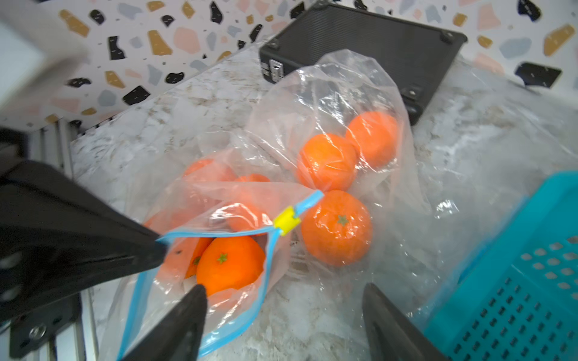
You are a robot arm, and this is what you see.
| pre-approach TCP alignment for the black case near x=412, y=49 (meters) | right 0.21, up 0.12 |
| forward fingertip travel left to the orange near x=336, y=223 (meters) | 0.10 |
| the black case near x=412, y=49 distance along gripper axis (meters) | 0.32 |
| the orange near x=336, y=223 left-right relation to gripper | right |
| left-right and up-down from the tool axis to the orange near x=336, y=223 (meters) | right 0.05, down 0.04 |
